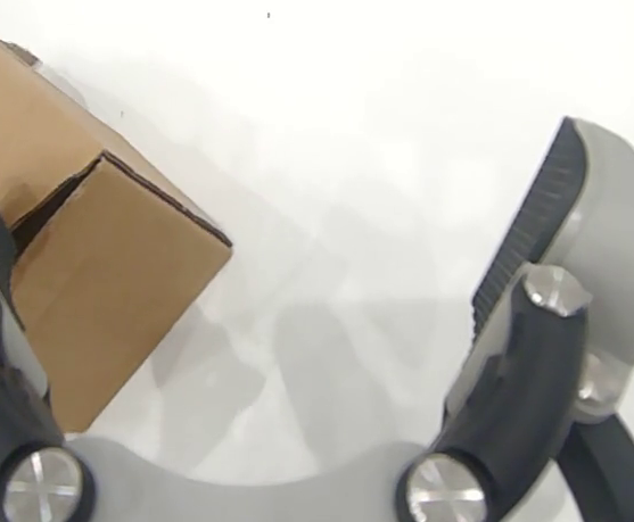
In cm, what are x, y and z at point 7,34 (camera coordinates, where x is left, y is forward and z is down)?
(16.4, 25.9, -11.8)

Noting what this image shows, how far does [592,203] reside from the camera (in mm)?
91

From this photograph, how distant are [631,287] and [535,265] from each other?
0.014m

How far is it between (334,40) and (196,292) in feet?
0.367

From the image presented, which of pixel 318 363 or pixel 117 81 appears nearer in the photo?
pixel 318 363

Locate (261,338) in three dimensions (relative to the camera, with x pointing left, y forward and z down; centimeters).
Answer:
(1.6, 18.7, 2.5)

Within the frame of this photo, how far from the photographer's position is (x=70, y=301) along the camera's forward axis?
0.502ft

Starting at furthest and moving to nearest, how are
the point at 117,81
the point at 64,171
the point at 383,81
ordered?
the point at 117,81, the point at 383,81, the point at 64,171

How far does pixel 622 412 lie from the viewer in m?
0.161

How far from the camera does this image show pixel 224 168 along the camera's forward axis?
0.206 m

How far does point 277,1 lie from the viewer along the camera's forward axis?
0.733 feet

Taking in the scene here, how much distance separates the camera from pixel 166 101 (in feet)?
0.726

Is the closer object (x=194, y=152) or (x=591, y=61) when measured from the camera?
(x=591, y=61)

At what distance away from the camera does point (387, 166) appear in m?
0.193

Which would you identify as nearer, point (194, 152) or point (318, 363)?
point (318, 363)

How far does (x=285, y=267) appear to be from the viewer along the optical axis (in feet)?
0.626

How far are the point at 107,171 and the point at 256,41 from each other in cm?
11.4

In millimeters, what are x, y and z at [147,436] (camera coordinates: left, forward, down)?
(53, 186, 56)

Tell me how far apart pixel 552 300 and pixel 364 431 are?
0.098 metres

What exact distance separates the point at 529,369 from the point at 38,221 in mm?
114

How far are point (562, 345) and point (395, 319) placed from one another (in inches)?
3.77

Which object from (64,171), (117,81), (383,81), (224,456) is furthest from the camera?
(117,81)

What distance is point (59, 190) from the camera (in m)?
0.132
